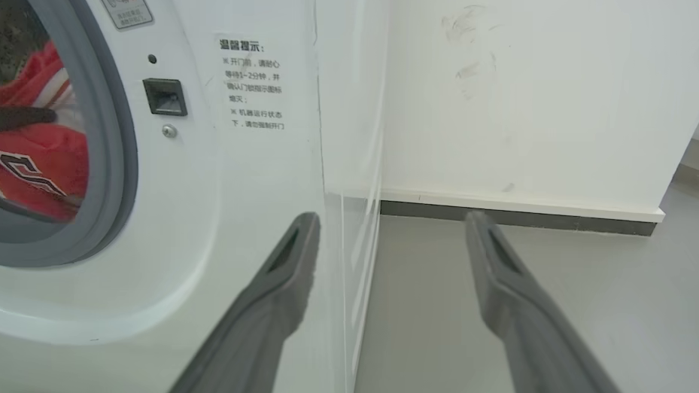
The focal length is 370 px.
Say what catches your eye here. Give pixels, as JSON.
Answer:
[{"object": "logo garment", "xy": [20, 168]}]

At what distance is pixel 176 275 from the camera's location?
0.33m

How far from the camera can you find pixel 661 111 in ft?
2.31

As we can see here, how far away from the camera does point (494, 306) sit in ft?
0.27

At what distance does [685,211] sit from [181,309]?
1.24m

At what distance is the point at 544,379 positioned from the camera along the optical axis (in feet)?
0.20

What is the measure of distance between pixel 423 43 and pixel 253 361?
786 mm

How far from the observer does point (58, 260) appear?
13.44 inches

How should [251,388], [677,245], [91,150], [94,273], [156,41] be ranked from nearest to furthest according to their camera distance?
[251,388], [156,41], [91,150], [94,273], [677,245]

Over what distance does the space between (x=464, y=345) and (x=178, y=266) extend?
19.71 inches

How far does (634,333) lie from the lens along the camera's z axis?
24.43 inches

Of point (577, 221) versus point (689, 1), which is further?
point (577, 221)

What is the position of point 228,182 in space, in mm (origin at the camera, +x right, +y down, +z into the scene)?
(-76, -9, 242)

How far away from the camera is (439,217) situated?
3.090 ft

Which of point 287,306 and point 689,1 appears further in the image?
point 689,1

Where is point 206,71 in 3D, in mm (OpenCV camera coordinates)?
(-76, -67, 206)

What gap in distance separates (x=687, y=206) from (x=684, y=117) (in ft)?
1.36

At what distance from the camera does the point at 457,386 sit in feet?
1.84
